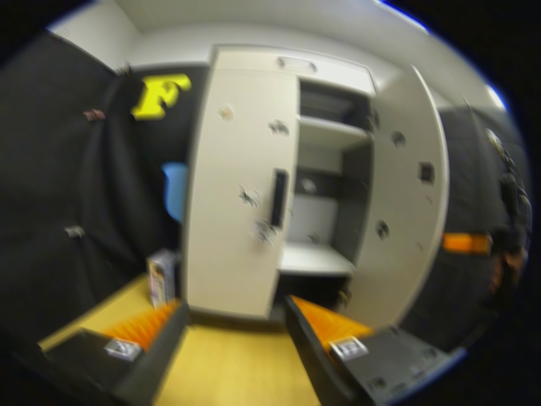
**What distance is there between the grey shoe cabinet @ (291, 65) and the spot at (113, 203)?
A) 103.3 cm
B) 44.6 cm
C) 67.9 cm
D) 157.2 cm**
A) 103.3 cm

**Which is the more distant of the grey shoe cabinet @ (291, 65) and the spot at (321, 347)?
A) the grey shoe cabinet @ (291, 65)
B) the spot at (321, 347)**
A) the grey shoe cabinet @ (291, 65)

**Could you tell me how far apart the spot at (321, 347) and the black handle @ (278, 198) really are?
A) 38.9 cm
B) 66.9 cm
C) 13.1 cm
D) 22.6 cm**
A) 38.9 cm

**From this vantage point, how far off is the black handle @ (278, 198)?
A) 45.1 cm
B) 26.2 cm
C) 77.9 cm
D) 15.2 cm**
A) 45.1 cm

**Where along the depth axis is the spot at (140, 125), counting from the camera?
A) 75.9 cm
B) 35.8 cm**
A) 75.9 cm

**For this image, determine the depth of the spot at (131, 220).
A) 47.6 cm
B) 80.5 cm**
B) 80.5 cm

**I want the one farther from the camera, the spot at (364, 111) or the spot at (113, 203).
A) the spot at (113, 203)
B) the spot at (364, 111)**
A) the spot at (113, 203)

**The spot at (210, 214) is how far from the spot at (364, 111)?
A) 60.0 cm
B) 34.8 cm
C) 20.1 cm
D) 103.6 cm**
A) 60.0 cm

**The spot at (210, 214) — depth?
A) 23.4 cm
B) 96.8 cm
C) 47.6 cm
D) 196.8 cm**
C) 47.6 cm

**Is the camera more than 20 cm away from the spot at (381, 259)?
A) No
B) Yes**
B) Yes

